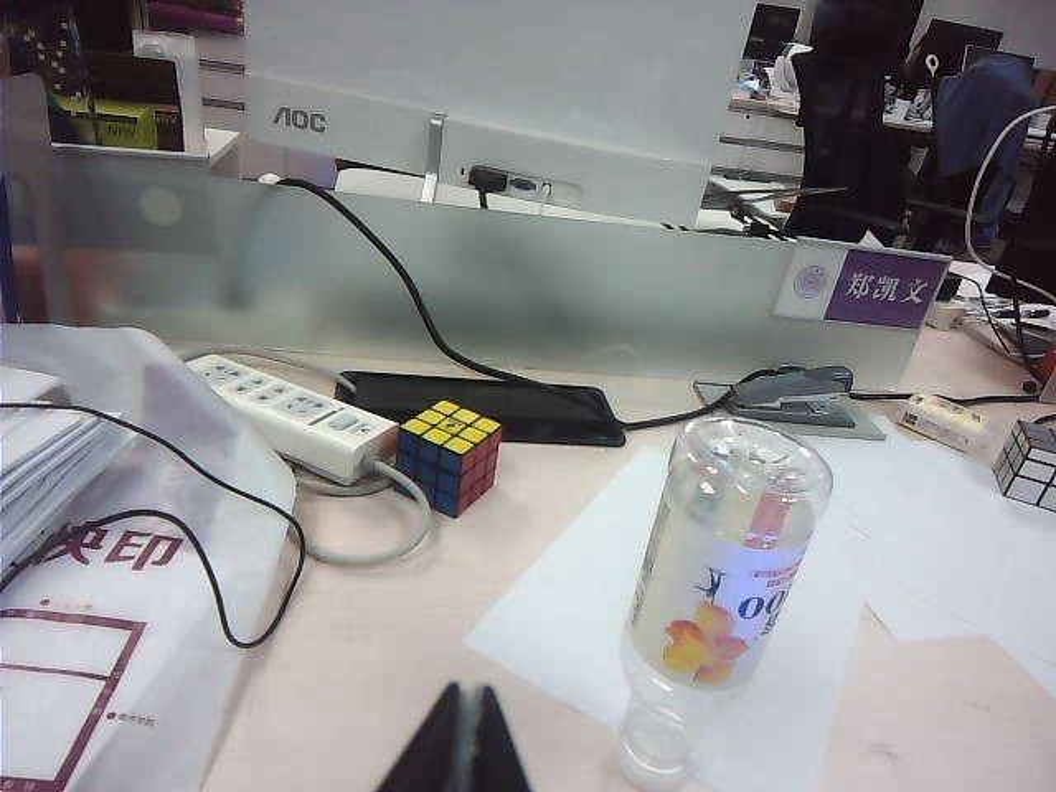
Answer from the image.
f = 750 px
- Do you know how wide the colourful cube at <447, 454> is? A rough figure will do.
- 7 cm.
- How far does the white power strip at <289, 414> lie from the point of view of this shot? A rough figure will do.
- 56 cm.
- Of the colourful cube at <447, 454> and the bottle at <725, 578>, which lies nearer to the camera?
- The bottle.
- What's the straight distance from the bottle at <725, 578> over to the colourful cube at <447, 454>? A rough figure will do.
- 27 cm.
